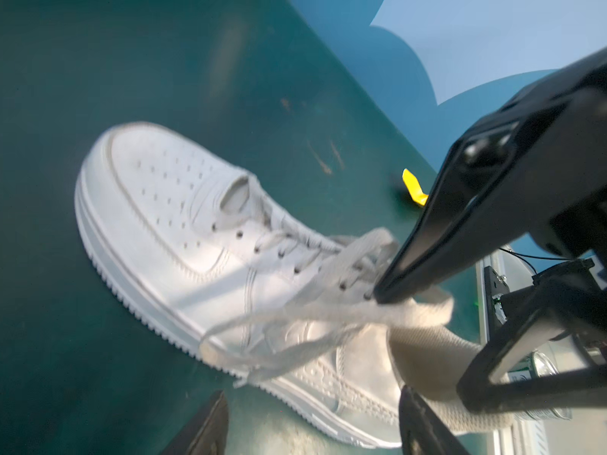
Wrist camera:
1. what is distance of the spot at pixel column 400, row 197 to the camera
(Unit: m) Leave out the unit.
0.416
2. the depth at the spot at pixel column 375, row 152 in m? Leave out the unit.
0.445
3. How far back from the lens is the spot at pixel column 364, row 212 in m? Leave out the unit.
0.341
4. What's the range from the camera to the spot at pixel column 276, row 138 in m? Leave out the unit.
0.313
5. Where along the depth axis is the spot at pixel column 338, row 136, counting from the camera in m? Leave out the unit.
0.398
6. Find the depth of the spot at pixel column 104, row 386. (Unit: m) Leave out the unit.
0.136
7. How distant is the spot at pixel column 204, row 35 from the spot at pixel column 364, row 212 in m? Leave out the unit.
0.285
